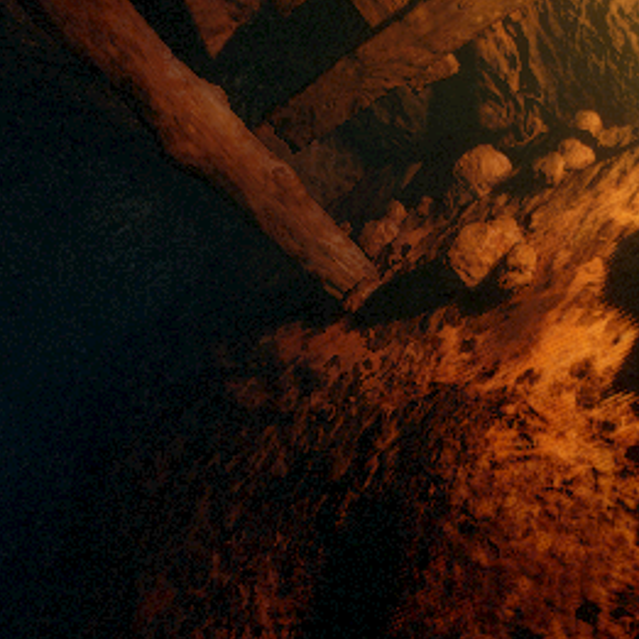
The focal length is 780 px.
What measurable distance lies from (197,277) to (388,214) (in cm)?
232

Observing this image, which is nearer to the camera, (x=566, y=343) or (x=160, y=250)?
(x=566, y=343)

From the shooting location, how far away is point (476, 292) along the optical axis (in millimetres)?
3966

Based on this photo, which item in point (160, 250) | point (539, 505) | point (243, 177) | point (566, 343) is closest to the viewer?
point (539, 505)

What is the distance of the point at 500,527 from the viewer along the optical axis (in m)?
2.57

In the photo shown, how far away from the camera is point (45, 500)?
5933mm

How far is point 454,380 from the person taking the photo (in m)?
3.58

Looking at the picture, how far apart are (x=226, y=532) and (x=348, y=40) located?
277 cm

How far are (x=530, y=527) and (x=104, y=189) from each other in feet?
15.2

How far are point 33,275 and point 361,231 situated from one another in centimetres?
321

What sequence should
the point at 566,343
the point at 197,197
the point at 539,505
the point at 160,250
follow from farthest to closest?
the point at 160,250
the point at 197,197
the point at 566,343
the point at 539,505

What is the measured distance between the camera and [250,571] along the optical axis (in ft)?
12.1

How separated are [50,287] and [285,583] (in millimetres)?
4164

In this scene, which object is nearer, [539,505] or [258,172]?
[539,505]

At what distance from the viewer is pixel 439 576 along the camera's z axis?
262 centimetres

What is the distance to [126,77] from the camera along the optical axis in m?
4.05

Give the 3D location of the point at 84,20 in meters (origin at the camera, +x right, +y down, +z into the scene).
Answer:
(-1.04, -1.28, 3.91)

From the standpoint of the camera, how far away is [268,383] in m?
4.74

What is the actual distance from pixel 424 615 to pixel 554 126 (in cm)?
277

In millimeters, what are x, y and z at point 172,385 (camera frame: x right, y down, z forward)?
(-1019, 495, 5533)

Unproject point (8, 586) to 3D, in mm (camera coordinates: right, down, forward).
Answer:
(-2148, 1854, 5239)

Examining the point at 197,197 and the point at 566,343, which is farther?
the point at 197,197

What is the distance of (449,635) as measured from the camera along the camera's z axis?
245 centimetres
